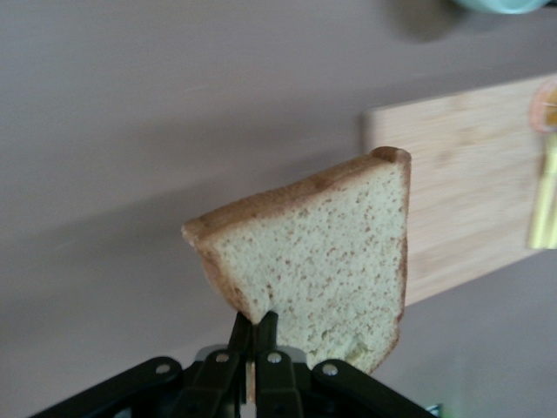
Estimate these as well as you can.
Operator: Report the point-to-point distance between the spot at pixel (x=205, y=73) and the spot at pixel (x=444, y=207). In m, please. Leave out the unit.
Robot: 0.287
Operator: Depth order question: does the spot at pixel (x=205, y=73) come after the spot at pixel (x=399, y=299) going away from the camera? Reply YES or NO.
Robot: YES.
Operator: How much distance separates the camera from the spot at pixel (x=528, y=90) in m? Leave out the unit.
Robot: 0.362
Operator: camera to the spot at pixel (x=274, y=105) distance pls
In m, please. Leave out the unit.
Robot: 0.288
